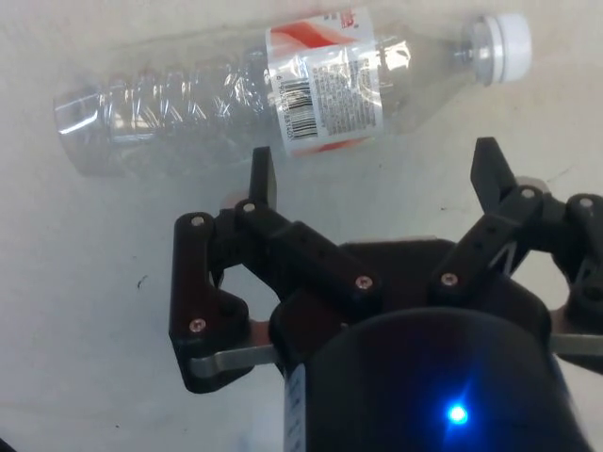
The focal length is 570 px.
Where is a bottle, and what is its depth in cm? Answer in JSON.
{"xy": [185, 104], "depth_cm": 27.2}
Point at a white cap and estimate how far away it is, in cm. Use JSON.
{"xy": [510, 28], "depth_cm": 26.7}
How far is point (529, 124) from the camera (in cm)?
34.8
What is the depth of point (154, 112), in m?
0.27
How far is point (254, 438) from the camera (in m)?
0.58
